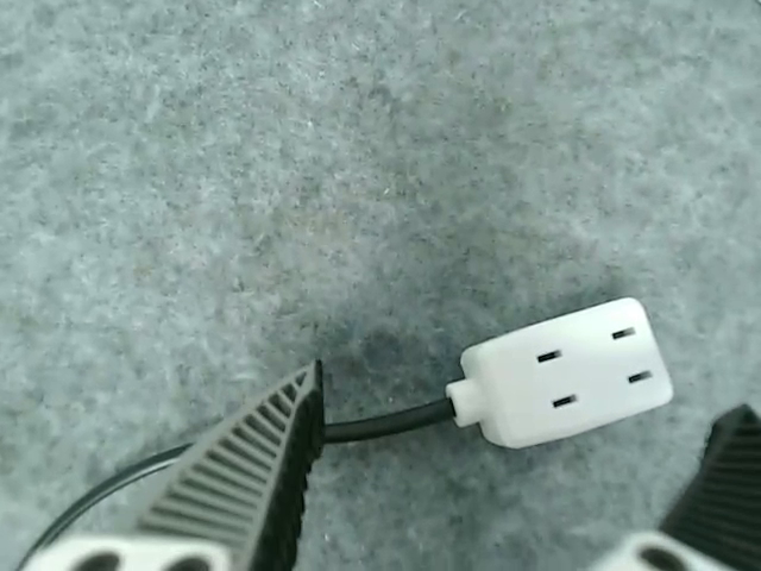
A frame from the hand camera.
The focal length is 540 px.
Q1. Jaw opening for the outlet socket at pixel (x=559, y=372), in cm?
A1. Approx. 3.0 centimeters

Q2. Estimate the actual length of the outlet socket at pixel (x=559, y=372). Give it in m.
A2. Approx. 0.057 meters

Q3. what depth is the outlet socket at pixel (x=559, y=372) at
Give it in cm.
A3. Approx. 13.9 centimeters

